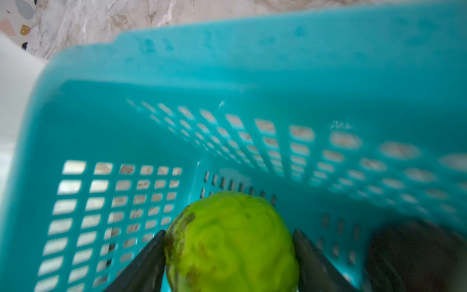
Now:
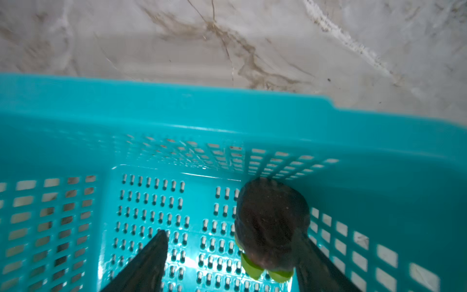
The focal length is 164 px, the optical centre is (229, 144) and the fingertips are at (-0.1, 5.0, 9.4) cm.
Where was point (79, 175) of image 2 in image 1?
[167, 167]
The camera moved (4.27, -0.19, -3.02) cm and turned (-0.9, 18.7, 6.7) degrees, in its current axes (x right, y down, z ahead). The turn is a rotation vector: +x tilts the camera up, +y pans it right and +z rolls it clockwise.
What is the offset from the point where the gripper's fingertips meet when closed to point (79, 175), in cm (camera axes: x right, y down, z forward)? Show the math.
In image 1: (167, 167)
Lens distortion: small
Corrected for the turn = (167, 167) rotated by (0.9, -18.7, -6.7) degrees = (99, 181)
Shift in x = 99 − 79 = 20 px
Pixels from centre = 99 − 229 = -130 px
Depth = (focal length × move right − pixels from centre × move ahead) ÷ shift = (164 × 4.27 − (-130) × (-3.02)) ÷ 20 = (700.28 − 392.6) ÷ 20 = 307.68 ÷ 20 = 15.4 cm
Right of the camera = (x − centre x) × depth ÷ focal length = (79 − 229) × 15.4 ÷ 164 = -14.1 cm
Down from the camera = (y − centre y) × depth ÷ focal length = (175 − 144) × 15.4 ÷ 164 = 2.9 cm
From the fingertips = (right, down, depth) − fingertips = (-14.1, 2.9, 15.4) − (-0.1, 5.0, 9.4) = (-14.0, -2.1, 6.0) cm
Between the fingers? no
